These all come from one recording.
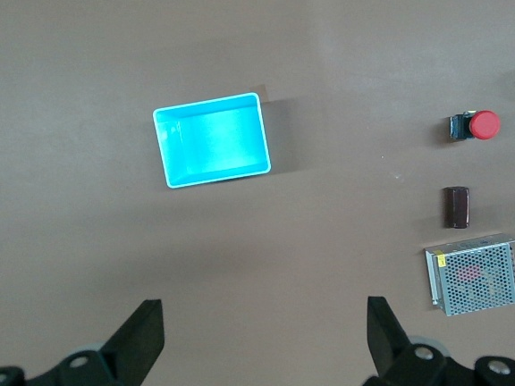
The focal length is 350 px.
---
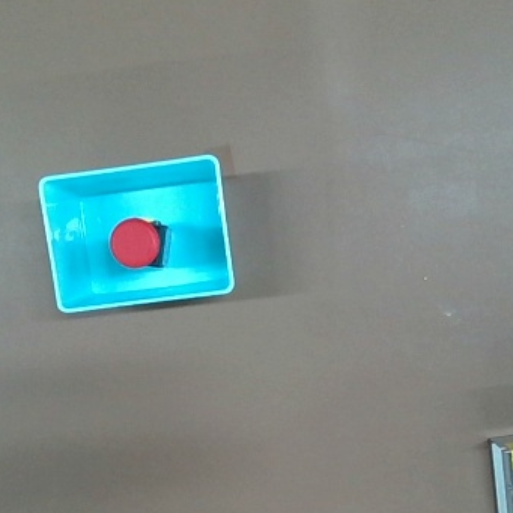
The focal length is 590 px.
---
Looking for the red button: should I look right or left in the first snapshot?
right

